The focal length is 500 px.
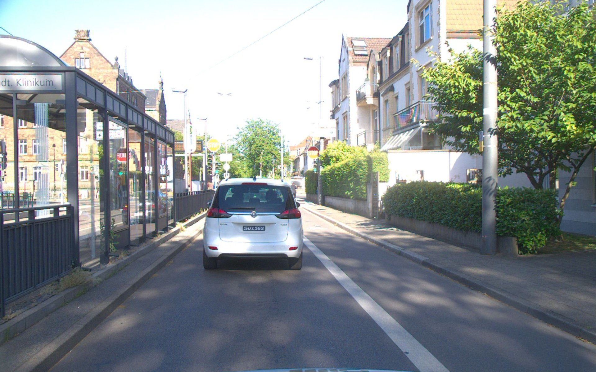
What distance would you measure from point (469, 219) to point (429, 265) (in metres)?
2.39

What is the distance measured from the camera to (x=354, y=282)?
790 cm

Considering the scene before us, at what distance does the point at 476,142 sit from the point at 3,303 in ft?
34.2

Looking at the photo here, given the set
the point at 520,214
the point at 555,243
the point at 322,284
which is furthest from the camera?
the point at 555,243

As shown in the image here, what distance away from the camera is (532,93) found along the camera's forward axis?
36.1 feet

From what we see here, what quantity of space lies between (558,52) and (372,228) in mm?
8139

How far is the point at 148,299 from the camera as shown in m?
6.66

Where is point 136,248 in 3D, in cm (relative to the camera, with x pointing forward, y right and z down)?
(958, -318, 119)

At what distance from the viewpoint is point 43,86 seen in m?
6.61

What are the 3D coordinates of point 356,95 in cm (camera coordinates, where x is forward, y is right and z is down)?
(4249, 455, -704)

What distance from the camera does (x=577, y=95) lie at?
9956 mm

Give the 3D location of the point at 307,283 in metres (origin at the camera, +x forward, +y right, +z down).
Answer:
(7.88, 0.08, 1.50)

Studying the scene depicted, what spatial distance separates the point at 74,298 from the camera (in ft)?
19.7

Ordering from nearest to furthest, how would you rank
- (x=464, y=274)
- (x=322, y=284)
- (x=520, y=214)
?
(x=322, y=284)
(x=464, y=274)
(x=520, y=214)

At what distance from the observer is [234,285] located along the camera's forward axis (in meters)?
7.85

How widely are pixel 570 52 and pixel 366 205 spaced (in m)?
13.5

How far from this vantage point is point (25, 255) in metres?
5.16

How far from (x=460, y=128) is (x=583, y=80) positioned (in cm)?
345

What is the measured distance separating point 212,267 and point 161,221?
4.25 m

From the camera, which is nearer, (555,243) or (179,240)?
(555,243)

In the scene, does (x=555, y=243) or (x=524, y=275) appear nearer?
(x=524, y=275)

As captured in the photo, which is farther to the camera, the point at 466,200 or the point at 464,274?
the point at 466,200

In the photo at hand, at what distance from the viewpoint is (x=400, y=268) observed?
935cm
